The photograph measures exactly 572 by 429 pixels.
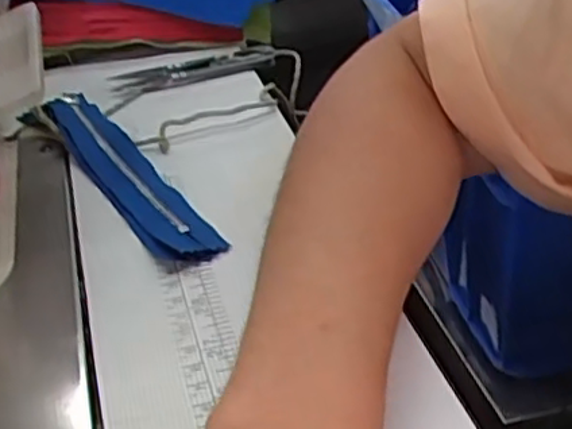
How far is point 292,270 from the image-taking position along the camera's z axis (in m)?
0.264

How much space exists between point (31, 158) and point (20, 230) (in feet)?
0.178

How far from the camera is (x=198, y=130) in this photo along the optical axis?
0.438m

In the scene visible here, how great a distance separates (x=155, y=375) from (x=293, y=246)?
0.072m

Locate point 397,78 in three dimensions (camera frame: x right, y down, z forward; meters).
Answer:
(0.045, -0.054, 0.324)

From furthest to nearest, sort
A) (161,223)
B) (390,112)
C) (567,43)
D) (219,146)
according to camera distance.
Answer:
(219,146) → (161,223) → (390,112) → (567,43)

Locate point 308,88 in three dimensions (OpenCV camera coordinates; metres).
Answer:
(0.040, -0.226, 1.454)

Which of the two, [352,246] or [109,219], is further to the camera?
[109,219]

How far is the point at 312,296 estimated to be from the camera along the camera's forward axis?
0.827ft

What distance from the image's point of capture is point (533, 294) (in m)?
0.577

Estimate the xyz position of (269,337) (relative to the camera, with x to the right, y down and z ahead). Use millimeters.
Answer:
(-5, 37, 244)

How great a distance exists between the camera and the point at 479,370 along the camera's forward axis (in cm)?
60.4

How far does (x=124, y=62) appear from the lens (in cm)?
51.3

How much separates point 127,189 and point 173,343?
0.113 meters

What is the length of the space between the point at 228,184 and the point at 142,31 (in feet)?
0.571

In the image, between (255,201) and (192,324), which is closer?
(192,324)

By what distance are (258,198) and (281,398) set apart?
0.167 metres

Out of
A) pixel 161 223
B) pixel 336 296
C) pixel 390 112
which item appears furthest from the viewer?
pixel 161 223

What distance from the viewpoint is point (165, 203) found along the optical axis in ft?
1.260

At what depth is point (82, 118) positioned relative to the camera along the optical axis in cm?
45.3

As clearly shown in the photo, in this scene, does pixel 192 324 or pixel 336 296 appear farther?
pixel 192 324

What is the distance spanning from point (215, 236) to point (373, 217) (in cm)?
9.7

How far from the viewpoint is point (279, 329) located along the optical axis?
9.66 inches
